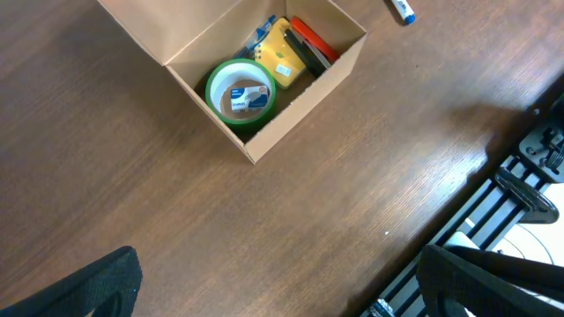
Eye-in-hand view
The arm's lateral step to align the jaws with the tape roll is 0.057 m to the left.
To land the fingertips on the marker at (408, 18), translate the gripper 0.185 m to the right, 0.075 m up and 0.397 m forward.
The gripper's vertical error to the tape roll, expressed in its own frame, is 0.011 m up.
